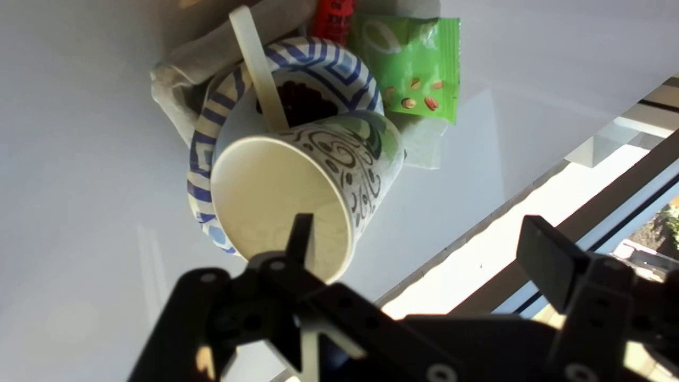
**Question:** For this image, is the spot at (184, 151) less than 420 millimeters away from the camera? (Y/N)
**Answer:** Y

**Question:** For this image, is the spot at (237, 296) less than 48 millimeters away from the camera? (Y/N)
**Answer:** N

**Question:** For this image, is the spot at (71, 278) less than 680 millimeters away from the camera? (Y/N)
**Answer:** Y

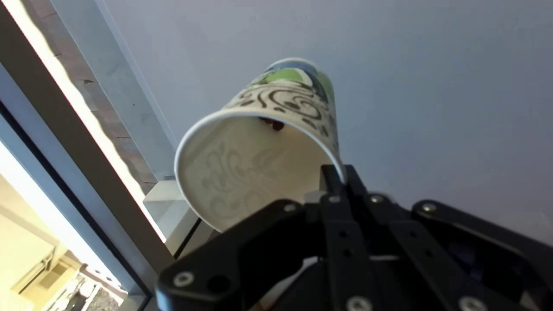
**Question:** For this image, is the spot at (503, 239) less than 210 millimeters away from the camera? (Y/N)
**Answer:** Y

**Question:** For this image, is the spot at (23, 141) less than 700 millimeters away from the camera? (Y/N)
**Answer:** Y

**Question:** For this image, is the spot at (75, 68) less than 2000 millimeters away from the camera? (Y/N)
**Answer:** Y

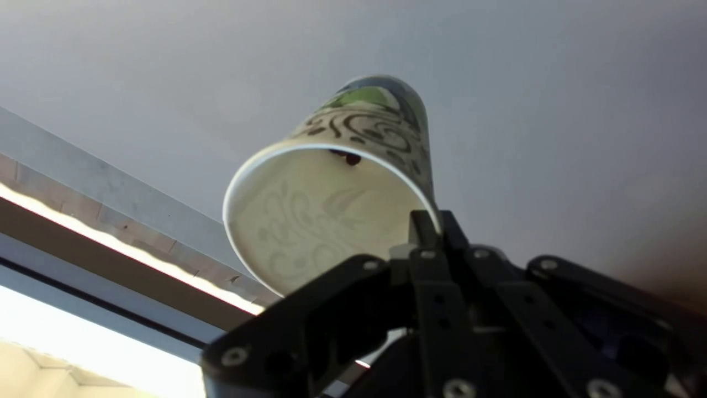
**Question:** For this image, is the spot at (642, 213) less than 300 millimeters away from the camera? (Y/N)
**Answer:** N

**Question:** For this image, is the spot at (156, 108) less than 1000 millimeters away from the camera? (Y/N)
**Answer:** Y

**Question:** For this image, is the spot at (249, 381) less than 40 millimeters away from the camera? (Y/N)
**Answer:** N

